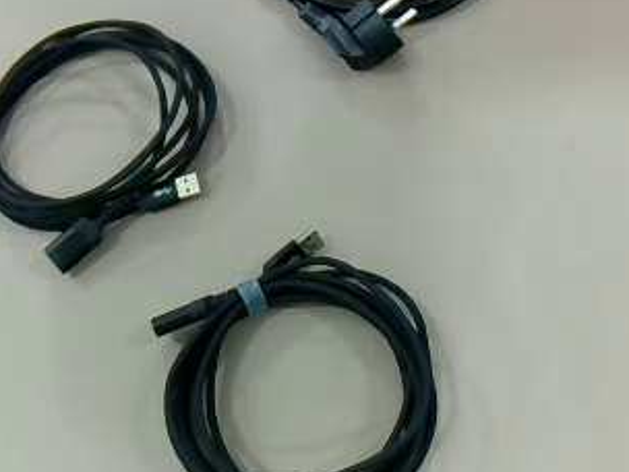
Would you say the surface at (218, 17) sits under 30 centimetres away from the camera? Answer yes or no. No.
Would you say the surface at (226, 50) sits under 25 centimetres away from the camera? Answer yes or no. No.
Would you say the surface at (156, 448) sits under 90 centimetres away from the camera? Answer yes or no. Yes.
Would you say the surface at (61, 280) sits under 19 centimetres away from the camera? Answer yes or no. No.
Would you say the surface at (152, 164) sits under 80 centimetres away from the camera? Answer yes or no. Yes.
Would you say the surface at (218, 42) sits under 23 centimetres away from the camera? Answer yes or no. No.
